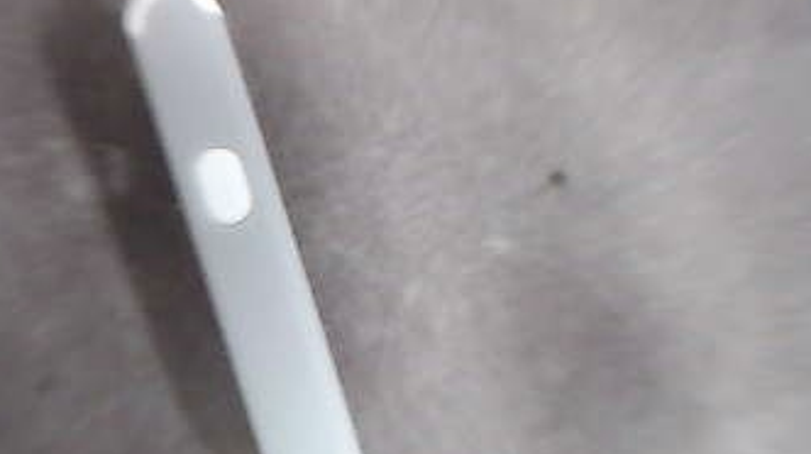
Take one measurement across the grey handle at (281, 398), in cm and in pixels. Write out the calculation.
Real size ≈ 1.9 cm
Edge pixels: (247, 409), (338, 381)
Apparent size = √((338 − 247)² + (409 − 381)²) = 95 px
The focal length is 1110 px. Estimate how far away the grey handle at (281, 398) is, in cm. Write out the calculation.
Distance = focal length × real size / apparent size = 1110 × 1.9 / 95 = 22.2 cm
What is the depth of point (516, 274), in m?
0.240
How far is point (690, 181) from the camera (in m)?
0.249
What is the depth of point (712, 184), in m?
0.249
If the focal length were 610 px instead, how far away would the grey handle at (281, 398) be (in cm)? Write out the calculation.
Distance = focal length × real size / apparent size = 610 × 1.9 / 95 = 12.2 cm
